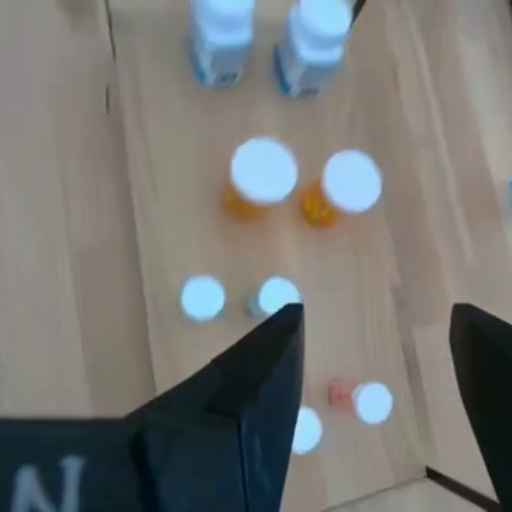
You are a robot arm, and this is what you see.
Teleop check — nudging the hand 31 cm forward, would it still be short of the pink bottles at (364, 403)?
no

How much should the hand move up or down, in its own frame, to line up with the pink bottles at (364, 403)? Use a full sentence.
Aligning the fingers with the pink bottles at (364, 403), as seen in the wrist camera, takes a vertical move of 14.4 cm down.

